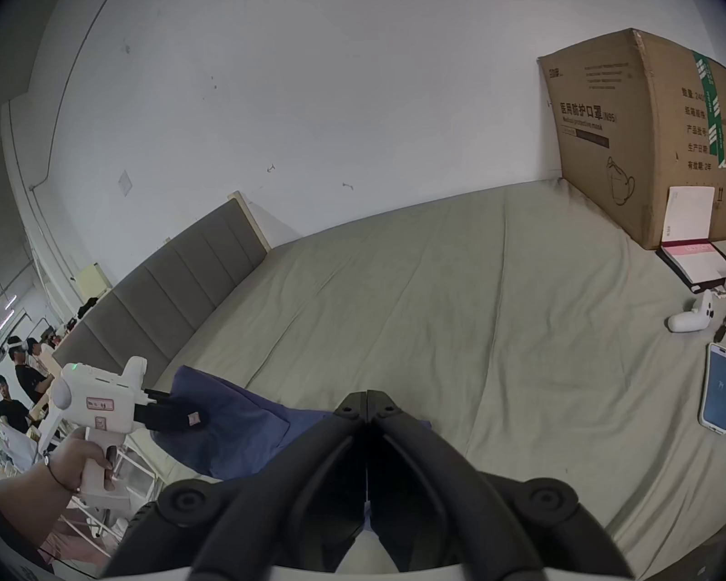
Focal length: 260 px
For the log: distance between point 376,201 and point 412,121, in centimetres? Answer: Roughly 38.5 cm in a straight line.
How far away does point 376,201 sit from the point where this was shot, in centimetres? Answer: Maybe 110.6 cm.
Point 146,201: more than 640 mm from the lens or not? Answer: yes
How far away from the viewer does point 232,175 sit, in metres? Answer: The camera is 1.185 m from point 232,175.
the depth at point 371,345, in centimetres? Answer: Looks like 48.9 cm.
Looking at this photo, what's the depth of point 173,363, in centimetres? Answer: Depth: 76.7 cm.
